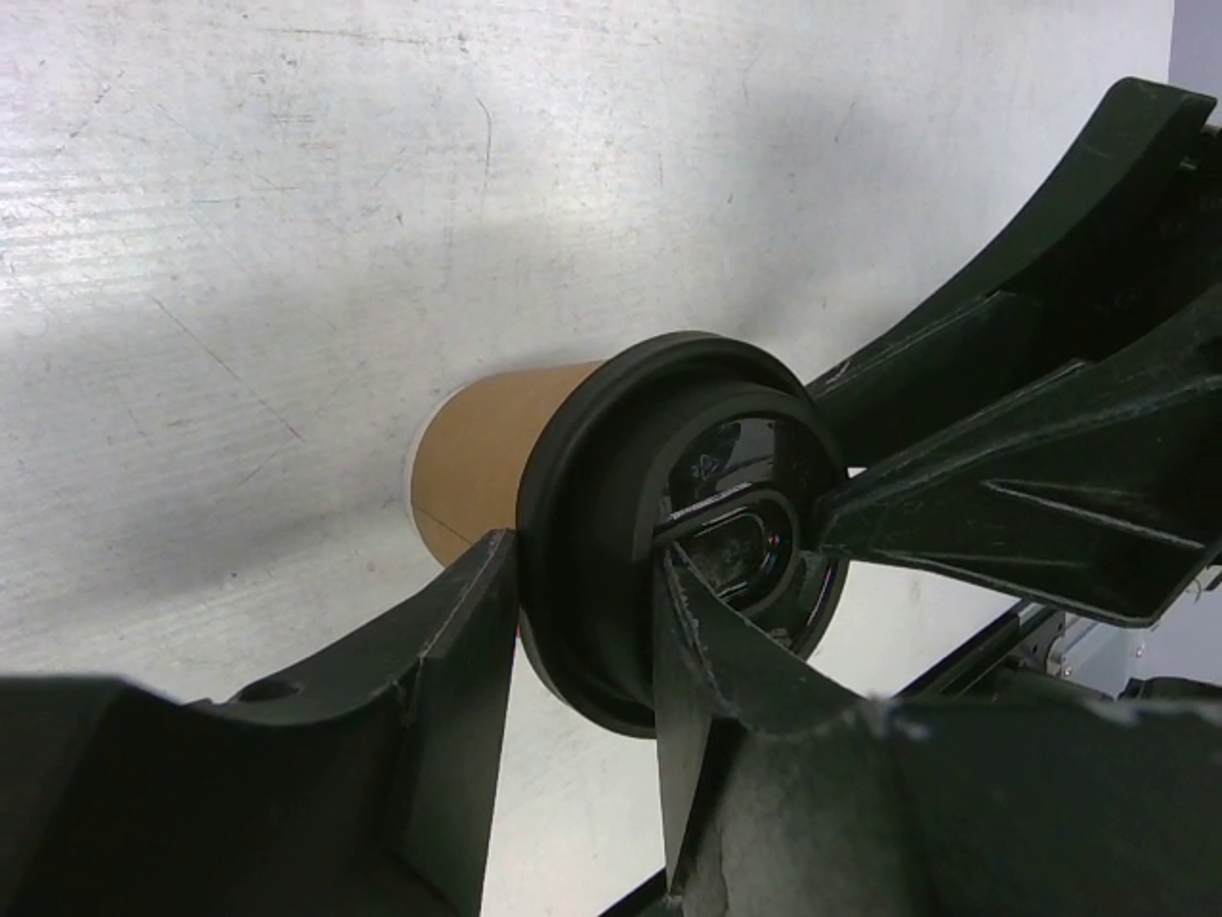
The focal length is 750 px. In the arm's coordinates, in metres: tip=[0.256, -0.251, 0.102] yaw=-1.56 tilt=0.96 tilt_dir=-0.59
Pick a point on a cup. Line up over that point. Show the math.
Cup: at (487, 459)
Where the gripper would land: (581, 553)
Offset right in the image ~ 0.004 m
Offset up in the image ~ 0.013 m
Image right, in the arm's axes = (cos(yaw), sin(yaw)) = (cos(-1.56), sin(-1.56)) = (0.011, -1.000)
Image up, in the arm's axes = (-sin(yaw), cos(yaw)) = (1.000, 0.011)
Move = offset right * image right + offset up * image up = 0.004 * (0.011, -1.000) + 0.013 * (1.000, 0.011) = (0.013, -0.004) m
Target = tip + move = (0.256, -0.251) + (0.013, -0.004) = (0.269, -0.255) m
Length of the move = sqrt(0.013**2 + (-0.004)**2) = 0.014 m
Lined up to begin with (within 0.02 m)? 0.014 < 0.02, so yes
